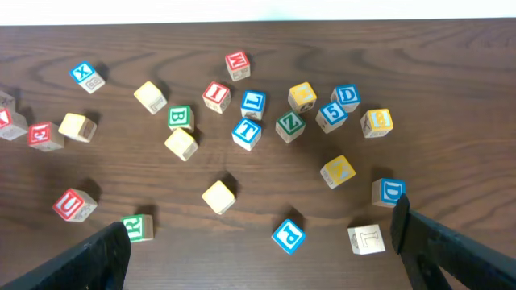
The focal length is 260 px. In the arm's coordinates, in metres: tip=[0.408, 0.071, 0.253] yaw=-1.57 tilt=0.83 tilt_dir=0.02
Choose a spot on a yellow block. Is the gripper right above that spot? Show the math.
Yellow block: pixel (218, 196)
Where the gripper would land: (259, 250)
Offset right in the image ~ -0.051 m
Offset up in the image ~ 0.062 m
Image right, in the arm's axes = (cos(yaw), sin(yaw)) = (cos(-1.57), sin(-1.57)) = (0.001, -1.000)
Image up, in the arm's axes = (-sin(yaw), cos(yaw)) = (1.000, 0.001)
Move = offset right * image right + offset up * image up = -0.051 * (0.001, -1.000) + 0.062 * (1.000, 0.001) = (0.062, 0.051) m
Goal = tip + move = (0.408, 0.071) + (0.062, 0.051) = (0.470, 0.122) m
Length of the move = sqrt(0.062**2 + 0.051**2) = 0.080 m
Lined up (within 0.02 m)? 0.080 >= 0.02, so no
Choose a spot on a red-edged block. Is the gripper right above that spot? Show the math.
Red-edged block: pixel (218, 93)
Where the gripper would land: (259, 250)
Offset right in the image ~ -0.060 m
Offset up in the image ~ 0.209 m
Image right, in the arm's axes = (cos(yaw), sin(yaw)) = (cos(-1.57), sin(-1.57)) = (0.001, -1.000)
Image up, in the arm's axes = (-sin(yaw), cos(yaw)) = (1.000, 0.001)
Move = offset right * image right + offset up * image up = -0.060 * (0.001, -1.000) + 0.209 * (1.000, 0.001) = (0.209, 0.060) m
Goal = tip + move = (0.408, 0.071) + (0.209, 0.060) = (0.617, 0.131) m
Length of the move = sqrt(0.209**2 + 0.060**2) = 0.217 m
Lined up (within 0.02 m)? 0.217 >= 0.02, so no
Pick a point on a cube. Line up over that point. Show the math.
Cube: pixel (86, 76)
Where the gripper would land: (259, 250)
Offset right in the image ~ -0.261 m
Offset up in the image ~ 0.239 m
Image right, in the arm's axes = (cos(yaw), sin(yaw)) = (cos(-1.57), sin(-1.57)) = (0.001, -1.000)
Image up, in the arm's axes = (-sin(yaw), cos(yaw)) = (1.000, 0.001)
Move = offset right * image right + offset up * image up = -0.261 * (0.001, -1.000) + 0.239 * (1.000, 0.001) = (0.239, 0.261) m
Goal = tip + move = (0.408, 0.071) + (0.239, 0.261) = (0.647, 0.332) m
Length of the move = sqrt(0.239**2 + 0.261**2) = 0.354 m
Lined up before moving (within 0.02 m)? 0.354 >= 0.02, so no
